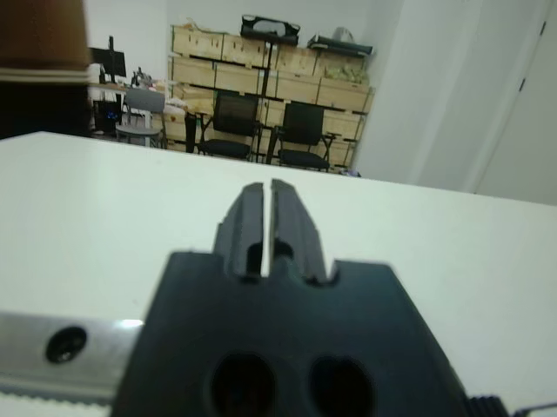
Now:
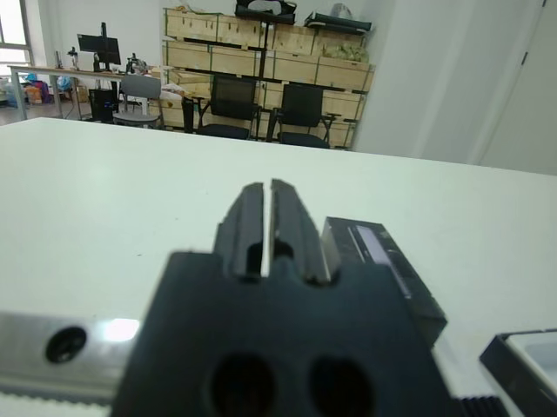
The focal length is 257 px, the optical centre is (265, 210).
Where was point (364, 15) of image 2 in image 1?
[365, 39]
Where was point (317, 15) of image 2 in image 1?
[319, 37]
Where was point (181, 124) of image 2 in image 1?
[183, 138]
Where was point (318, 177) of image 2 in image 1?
[320, 207]
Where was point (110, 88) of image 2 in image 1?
[114, 100]
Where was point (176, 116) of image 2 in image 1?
[178, 130]
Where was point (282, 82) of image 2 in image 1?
[284, 101]
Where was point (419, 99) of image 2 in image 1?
[417, 122]
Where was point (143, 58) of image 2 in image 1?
[148, 72]
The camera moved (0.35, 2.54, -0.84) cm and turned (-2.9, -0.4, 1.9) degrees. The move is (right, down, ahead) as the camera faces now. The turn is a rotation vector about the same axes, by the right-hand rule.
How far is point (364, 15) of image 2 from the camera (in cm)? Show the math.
Match in image 1: (365, 39)
Lens distortion: small
With the camera's turn undone = (365, 39) rotated by (2.9, 0.4, -1.9) degrees = (365, 16)
Disparity in x = 365 - 364 = 1 px, too small to triangulate
Depth ~ 266.9 cm
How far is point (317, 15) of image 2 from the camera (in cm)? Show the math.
Match in image 1: (319, 37)
Lens distortion: small
With the camera's turn undone = (319, 37) rotated by (2.9, 0.4, -1.9) degrees = (317, 15)
Disparity in x = 317 - 317 = 0 px, too small to triangulate
Depth ~ 246.8 cm
